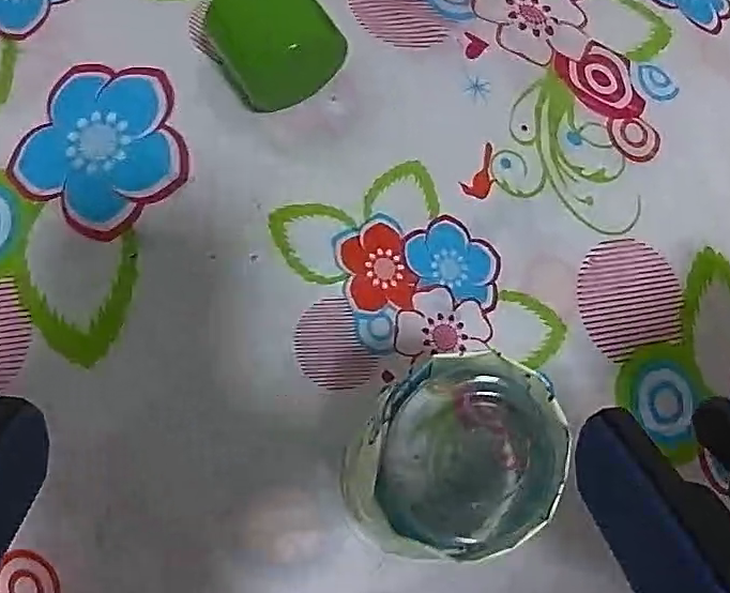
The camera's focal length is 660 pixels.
Seen from the camera, pixel (245, 373) lies at a depth of 255 millimeters.
The camera depth at pixel (185, 90) is 293 millimeters.
The distance between the lens and pixel (421, 403) is 192 millimeters.
